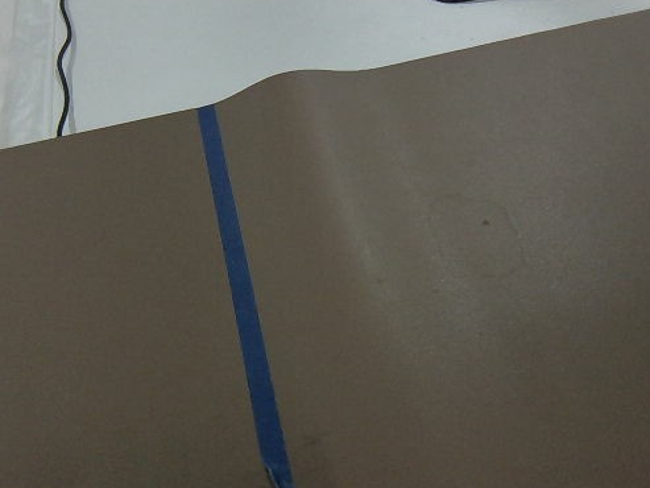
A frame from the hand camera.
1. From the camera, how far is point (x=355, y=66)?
20 inches
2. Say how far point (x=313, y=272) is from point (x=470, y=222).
3 inches
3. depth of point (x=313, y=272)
11 inches
